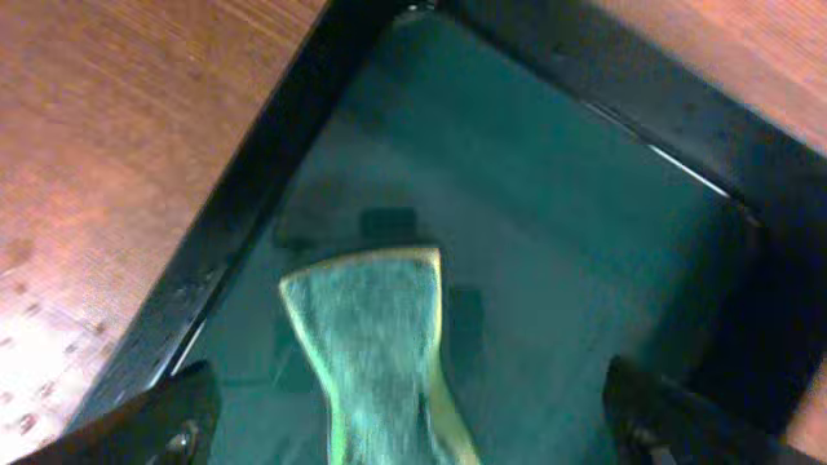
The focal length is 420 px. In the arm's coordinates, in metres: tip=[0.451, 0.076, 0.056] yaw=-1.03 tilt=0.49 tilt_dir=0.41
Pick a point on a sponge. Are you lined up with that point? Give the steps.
Sponge: at (368, 337)
Going straight down, the gripper lands at: (402, 344)
Offset right in the picture ≈ -0.011 m
Offset up in the picture ≈ 0.002 m
Picture right, in the arm's axes = (cos(yaw), sin(yaw)) = (cos(-1.03), sin(-1.03)) = (0.515, -0.857)
Picture up, in the arm's axes = (-sin(yaw), cos(yaw)) = (0.857, 0.515)
Move = offset right × picture right + offset up × picture up = -0.011 × (0.515, -0.857) + 0.002 × (0.857, 0.515) = (-0.004, 0.010) m
Goal = tip + move = (0.451, 0.076) + (-0.004, 0.010) = (0.447, 0.086) m
Length of the move = √((-0.004)² + 0.010²) = 0.011 m
Lined up (within 0.02 m)? 0.011 < 0.02, so yes
